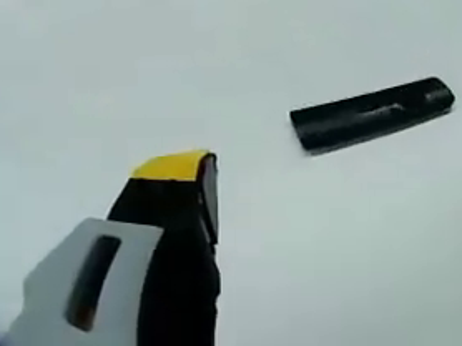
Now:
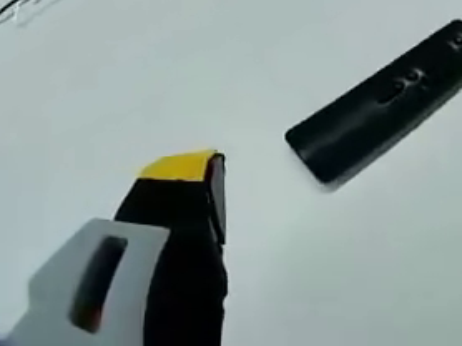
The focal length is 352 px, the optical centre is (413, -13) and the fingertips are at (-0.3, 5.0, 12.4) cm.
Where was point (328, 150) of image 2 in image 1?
[315, 135]
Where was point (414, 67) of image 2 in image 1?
[393, 100]
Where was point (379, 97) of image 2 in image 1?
[360, 108]
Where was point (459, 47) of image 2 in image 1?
[430, 95]
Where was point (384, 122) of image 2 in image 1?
[359, 126]
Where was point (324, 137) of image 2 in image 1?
[316, 124]
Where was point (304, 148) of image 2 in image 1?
[300, 126]
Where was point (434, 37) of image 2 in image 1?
[413, 84]
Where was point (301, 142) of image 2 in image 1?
[299, 121]
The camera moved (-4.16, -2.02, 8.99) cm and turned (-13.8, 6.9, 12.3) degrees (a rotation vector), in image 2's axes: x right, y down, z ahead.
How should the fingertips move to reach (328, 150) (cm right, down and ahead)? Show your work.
Same point in image 1: (315, 135)
Lens distortion: large, but it mostly cancels out here
Without the rotation = (315, 135) rotated by (13.8, -6.9, -12.3) degrees = (301, 67)
Disparity in y = 67 - 150 = -83 px
Pixels from centre = 67 - (-13) = 80 px
Depth = (focal length · move down - pixels from centre · move ahead) / disparity = (352 · (-2.02) - 80 · 8.99) / (-83) = (-711.04 - 719.2) / (-83) = -1430.24 / (-83) = 17.2 cm
Right of the camera ≈ -4.6 cm
Down from the camera ≈ 8.8 cm
Offset = (right, down, depth) - fingertips = (-4.6, 8.8, 17.2) - (-0.3, 5.0, 12.4) = (-4.3, 3.8, 4.8) cm
Is that point where the fingertips would close? no
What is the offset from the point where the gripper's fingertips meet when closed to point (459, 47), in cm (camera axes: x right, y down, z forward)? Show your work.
Same point in image 1: (430, 95)
Lens distortion: small
Without the rotation = (430, 95) rotated by (13.8, -6.9, -12.3) degrees = (401, 6)
Disparity in x = 401 - 459 = -58 px
Pixels from centre = 401 - 413 = -12 px
Depth = (focal length · move right - pixels from centre · move ahead) / disparity = (352 · (-4.16) - (-12) · 8.99) / (-58) = (-1464.32 - (-107.88)) / (-58) = -1356.44 / (-58) = 23.4 cm
Right of the camera = (x - centre x) · depth / focal length = (459 - 413) · 23.4 / 352 = 3.1 cm
Down from the camera = (y - centre y) · depth / focal length = (47 - (-13)) · 23.4 / 352 = 4.0 cm
Offset = (right, down, depth) - fingertips = (3.1, 4.0, 23.4) - (-0.3, 5.0, 12.4) = (3.4, -1.0, 11.0) cm
Is that point where the fingertips would close? no
